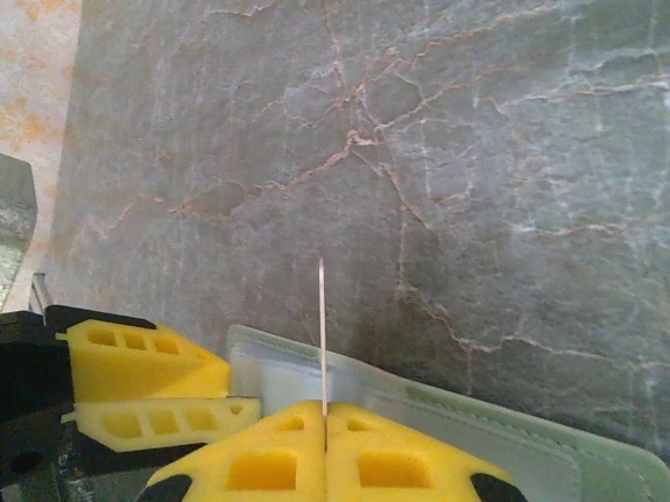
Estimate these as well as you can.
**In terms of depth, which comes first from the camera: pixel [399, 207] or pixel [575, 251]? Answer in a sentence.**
When pixel [399, 207] and pixel [575, 251] are compared by distance to the camera, the closer is pixel [575, 251].

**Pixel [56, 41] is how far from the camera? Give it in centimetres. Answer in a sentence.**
The distance from the camera to pixel [56, 41] comes out to 49.9 centimetres.

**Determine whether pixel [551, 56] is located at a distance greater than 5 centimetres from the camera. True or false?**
true

